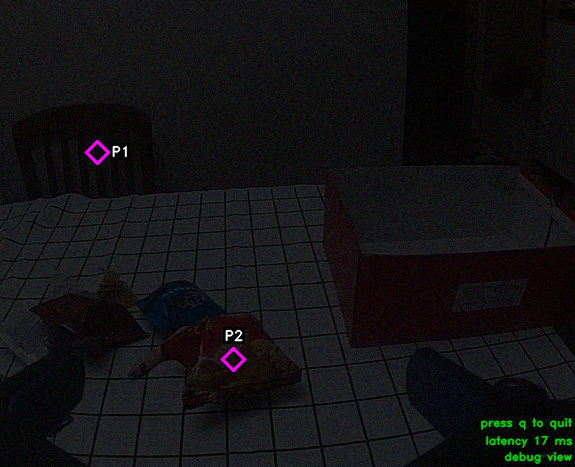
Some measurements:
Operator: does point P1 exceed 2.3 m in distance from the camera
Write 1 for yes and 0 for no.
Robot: 0
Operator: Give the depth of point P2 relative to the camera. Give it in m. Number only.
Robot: 0.40
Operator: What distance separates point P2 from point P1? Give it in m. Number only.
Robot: 1.12
